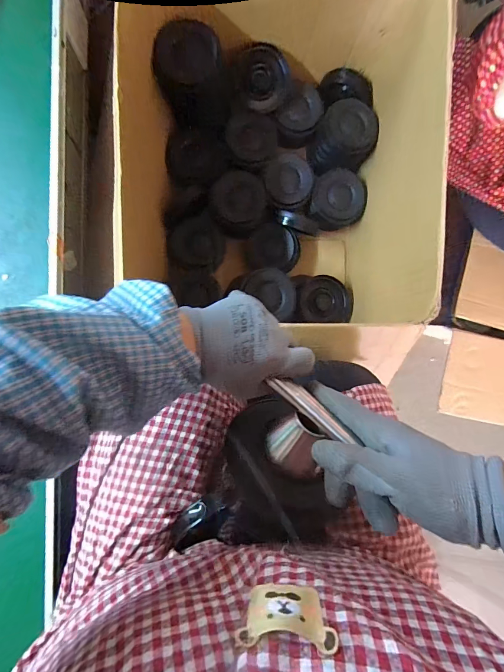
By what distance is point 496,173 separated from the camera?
2.370 feet

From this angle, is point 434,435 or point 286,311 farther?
point 434,435

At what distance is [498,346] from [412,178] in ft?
1.813

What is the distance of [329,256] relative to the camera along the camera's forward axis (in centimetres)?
83.9

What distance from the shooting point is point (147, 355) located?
8.54 inches

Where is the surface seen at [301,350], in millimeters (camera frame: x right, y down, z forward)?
(42, 12, 292)

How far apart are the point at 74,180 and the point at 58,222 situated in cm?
15.6

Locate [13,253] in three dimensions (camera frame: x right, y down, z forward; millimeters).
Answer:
(-297, -103, 424)

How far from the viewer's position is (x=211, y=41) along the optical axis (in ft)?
2.194

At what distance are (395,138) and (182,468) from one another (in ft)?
2.341

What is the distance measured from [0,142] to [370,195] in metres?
0.685

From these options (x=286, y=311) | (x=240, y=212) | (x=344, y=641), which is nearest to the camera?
(x=344, y=641)

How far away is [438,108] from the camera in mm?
525

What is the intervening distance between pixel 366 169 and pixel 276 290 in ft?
1.227

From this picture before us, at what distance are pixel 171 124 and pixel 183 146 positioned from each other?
46mm

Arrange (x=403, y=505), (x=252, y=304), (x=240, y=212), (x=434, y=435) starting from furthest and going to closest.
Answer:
(x=434, y=435) → (x=240, y=212) → (x=252, y=304) → (x=403, y=505)

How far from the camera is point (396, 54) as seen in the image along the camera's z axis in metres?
0.649

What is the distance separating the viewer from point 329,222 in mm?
782

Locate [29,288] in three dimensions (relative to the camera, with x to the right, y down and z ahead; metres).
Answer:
(-0.277, -0.059, 0.425)

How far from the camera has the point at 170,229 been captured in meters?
0.765

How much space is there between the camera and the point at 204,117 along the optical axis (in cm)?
72.7

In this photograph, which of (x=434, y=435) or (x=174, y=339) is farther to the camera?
(x=434, y=435)

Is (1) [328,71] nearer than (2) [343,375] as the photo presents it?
No
